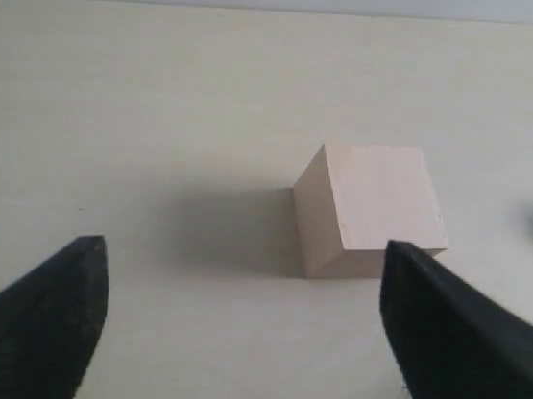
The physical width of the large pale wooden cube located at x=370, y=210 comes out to 4.3 in.
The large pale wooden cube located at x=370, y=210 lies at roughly 12.7 in from the camera.
